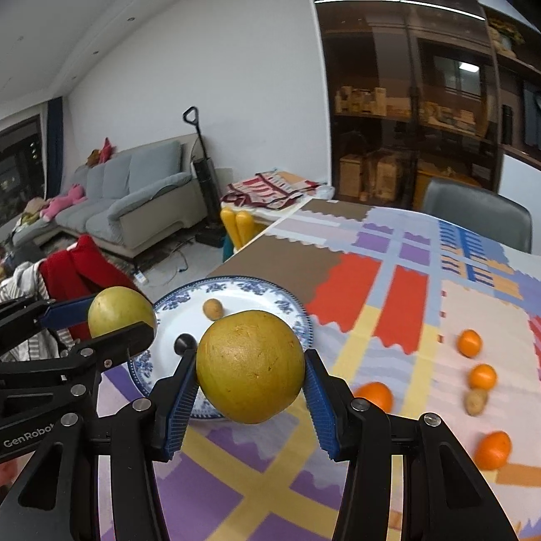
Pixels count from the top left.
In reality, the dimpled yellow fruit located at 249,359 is 4.6 cm wide.
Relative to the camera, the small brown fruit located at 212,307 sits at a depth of 31.5 cm.
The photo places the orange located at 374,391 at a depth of 18.4 cm.
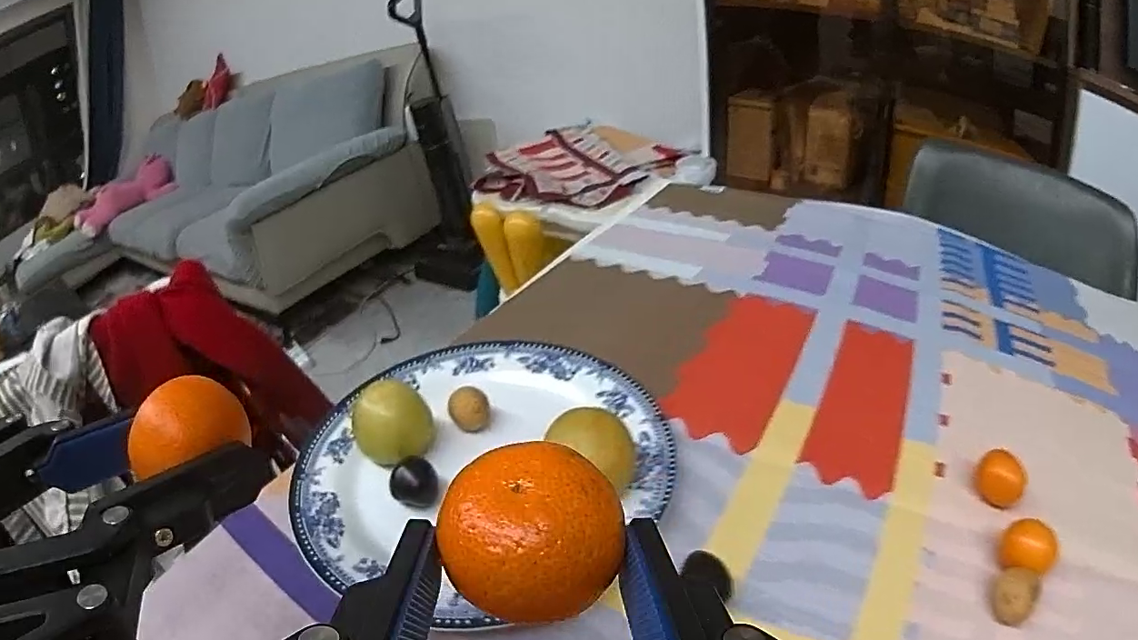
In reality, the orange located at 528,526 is 3.8 cm wide.
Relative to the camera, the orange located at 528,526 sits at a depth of 10.4 cm.
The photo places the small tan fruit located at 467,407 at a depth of 33.3 cm.
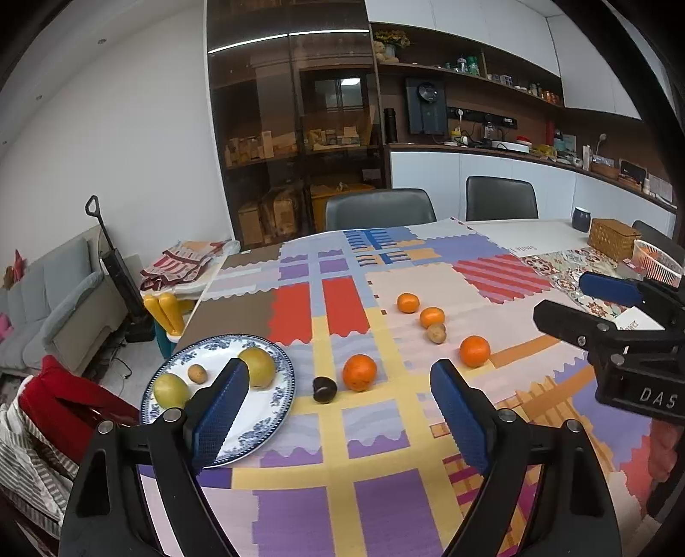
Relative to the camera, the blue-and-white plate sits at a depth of 26.6 cm.
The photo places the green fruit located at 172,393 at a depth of 25.1 cm.
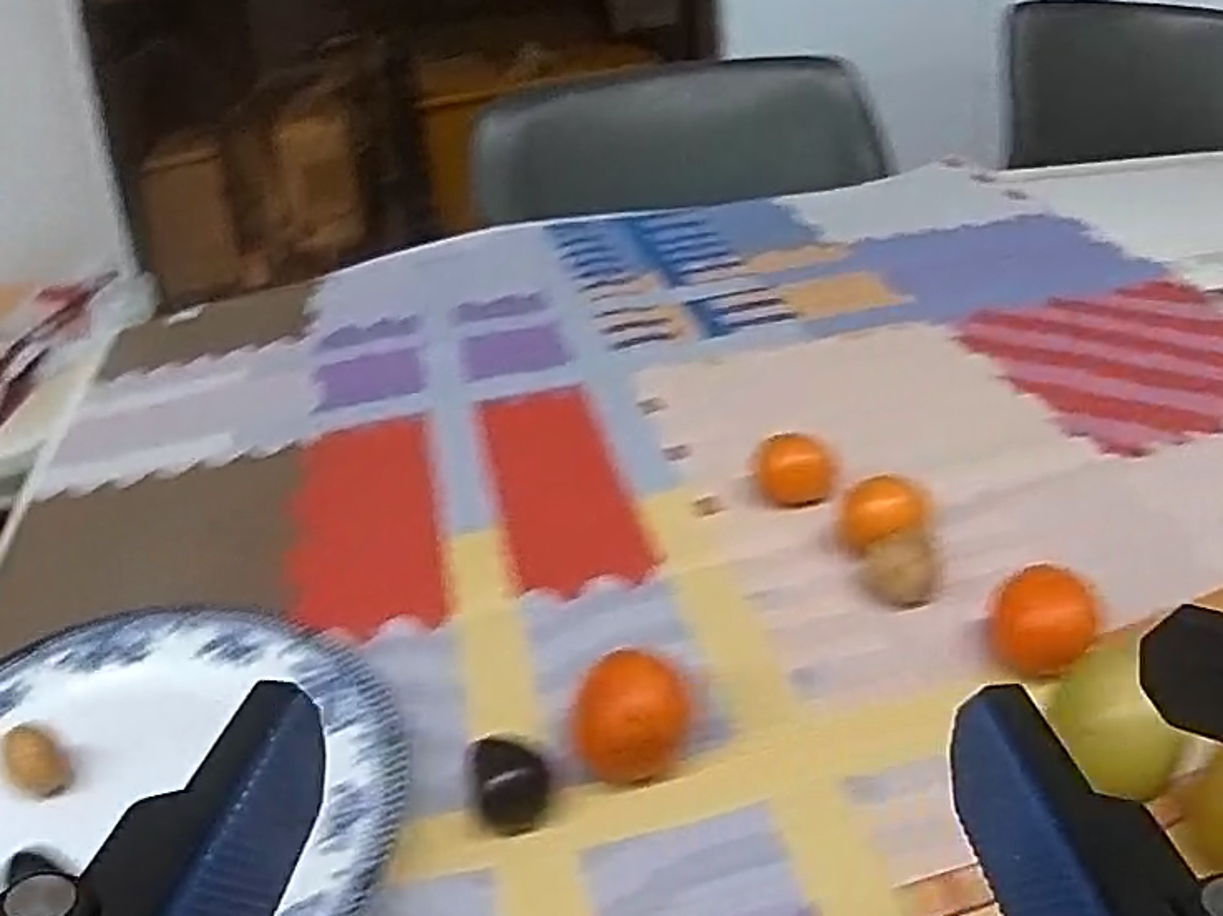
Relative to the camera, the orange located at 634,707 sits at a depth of 30.0 cm.
